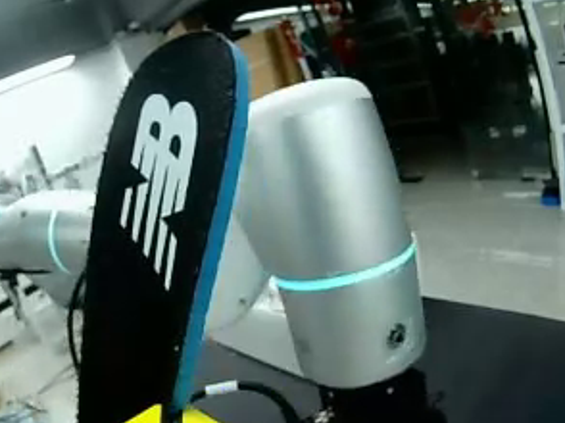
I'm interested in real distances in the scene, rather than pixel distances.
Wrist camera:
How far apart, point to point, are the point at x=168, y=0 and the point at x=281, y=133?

491 centimetres

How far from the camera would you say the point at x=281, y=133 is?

23 centimetres

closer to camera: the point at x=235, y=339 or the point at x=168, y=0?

The point at x=235, y=339

